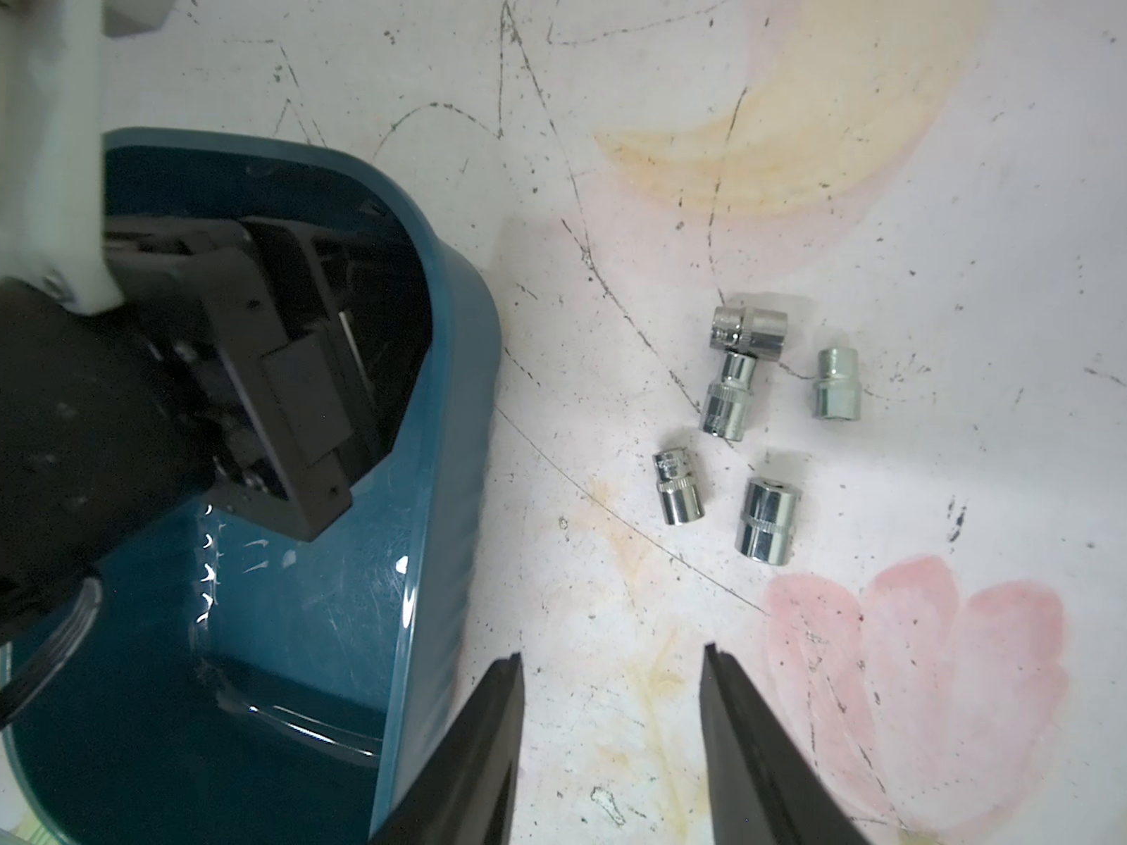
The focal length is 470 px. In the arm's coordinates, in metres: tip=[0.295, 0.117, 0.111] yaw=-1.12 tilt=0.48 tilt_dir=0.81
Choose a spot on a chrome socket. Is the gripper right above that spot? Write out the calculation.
Chrome socket: pixel (677, 485)
Spot straight below the gripper: (653, 543)
Offset right in the picture ≈ 0.010 m
Offset up in the picture ≈ 0.024 m
Picture right, in the arm's axes = (cos(yaw), sin(yaw)) = (cos(-1.12), sin(-1.12)) = (0.436, -0.900)
Picture up, in the arm's axes = (-sin(yaw), cos(yaw)) = (0.900, 0.436)
Move = offset right * picture right + offset up * picture up = 0.010 * (0.436, -0.900) + 0.024 * (0.900, 0.436) = (0.026, 0.001) m
Target = tip + move = (0.295, 0.117) + (0.026, 0.001) = (0.321, 0.118) m
Distance to move = sqrt(0.026^2 + 0.001^2) = 0.026 m
Lined up (within 0.02 m)? 0.026 >= 0.02, so no
